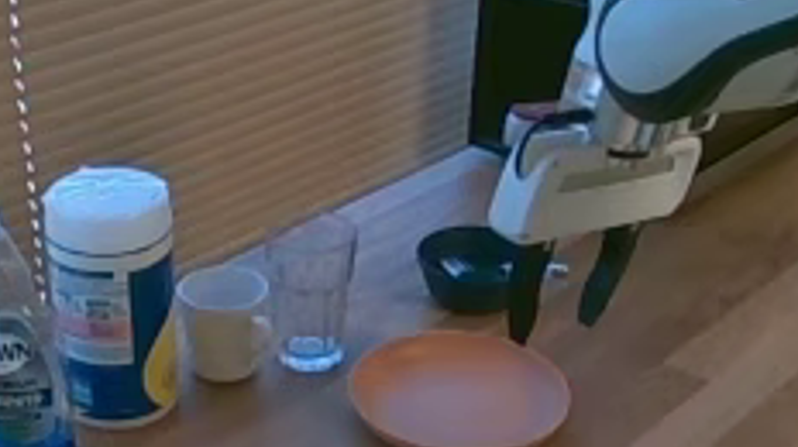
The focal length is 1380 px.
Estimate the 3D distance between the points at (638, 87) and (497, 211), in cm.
17.2
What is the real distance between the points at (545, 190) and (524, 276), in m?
0.088
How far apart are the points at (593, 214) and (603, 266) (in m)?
0.086
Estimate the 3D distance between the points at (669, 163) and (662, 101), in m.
0.233
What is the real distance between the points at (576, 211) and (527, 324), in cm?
9.9
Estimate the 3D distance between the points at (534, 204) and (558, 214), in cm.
3.4
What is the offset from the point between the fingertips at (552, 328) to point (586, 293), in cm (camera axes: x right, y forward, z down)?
3.2, 1.7, -2.8
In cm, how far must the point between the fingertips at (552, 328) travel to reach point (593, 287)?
5.0
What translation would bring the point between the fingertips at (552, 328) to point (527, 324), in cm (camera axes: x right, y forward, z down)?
-2.9, -4.3, -0.2
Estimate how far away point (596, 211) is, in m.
1.037
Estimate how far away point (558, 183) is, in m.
0.997
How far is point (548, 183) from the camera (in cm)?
98.4
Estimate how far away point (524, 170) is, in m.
0.982
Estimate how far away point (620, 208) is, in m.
1.055
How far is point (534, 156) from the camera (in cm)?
97.7
